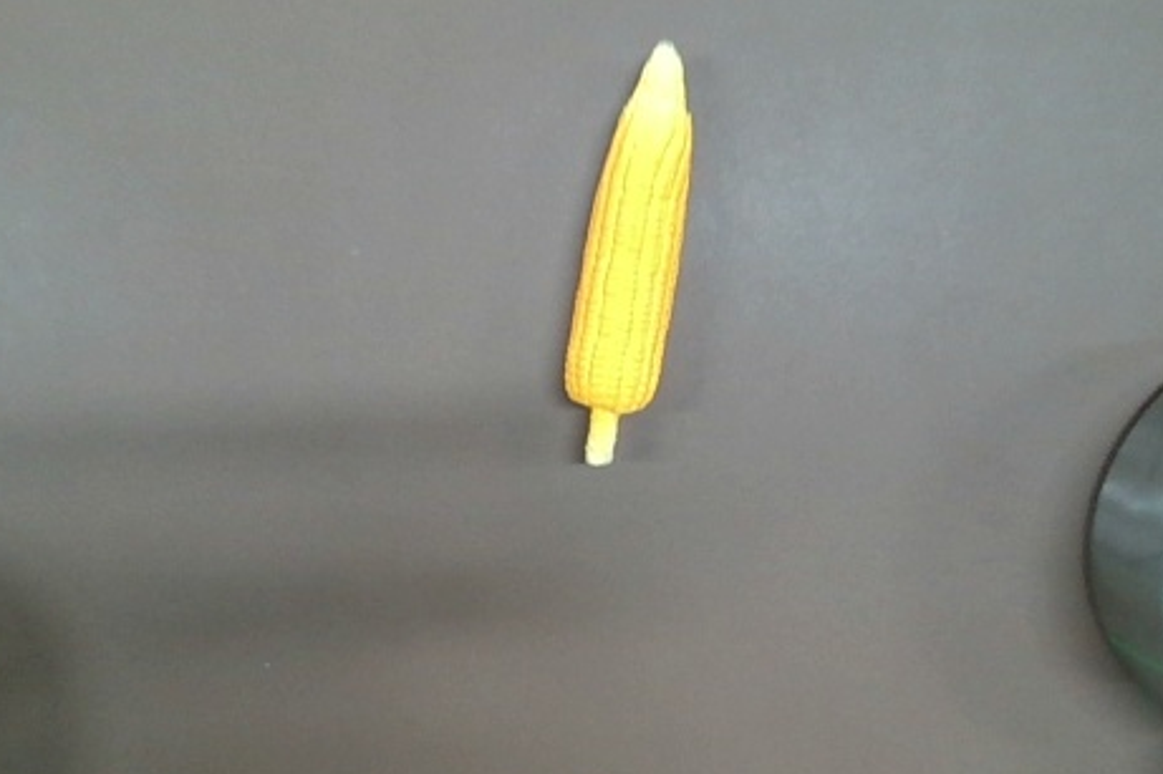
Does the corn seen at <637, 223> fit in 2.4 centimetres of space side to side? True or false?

False.

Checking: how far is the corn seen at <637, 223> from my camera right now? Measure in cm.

48

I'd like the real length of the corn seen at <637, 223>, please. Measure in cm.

21

